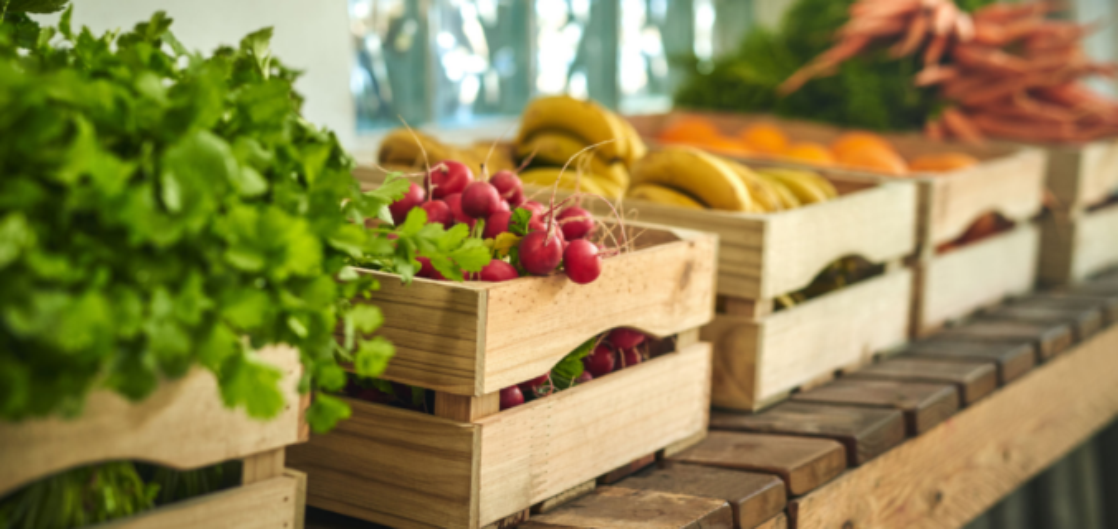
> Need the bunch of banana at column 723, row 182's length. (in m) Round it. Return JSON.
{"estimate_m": 0.2}
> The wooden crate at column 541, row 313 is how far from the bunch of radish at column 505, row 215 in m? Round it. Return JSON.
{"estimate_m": 0.1}
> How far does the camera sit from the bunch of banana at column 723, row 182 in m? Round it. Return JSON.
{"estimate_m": 1.4}
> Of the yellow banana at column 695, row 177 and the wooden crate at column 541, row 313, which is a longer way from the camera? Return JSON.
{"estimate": "yellow banana"}
